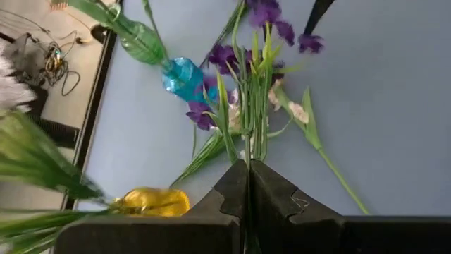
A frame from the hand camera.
<question>Edge to edge, how wide is the blue vase? Tell me briefly.</question>
<answer>Roughly 0.065 meters.</answer>
